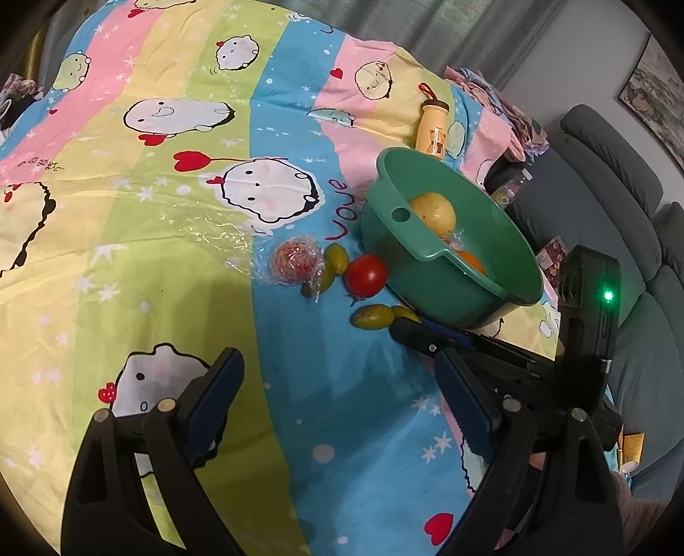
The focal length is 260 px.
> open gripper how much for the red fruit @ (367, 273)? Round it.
about 3 centimetres
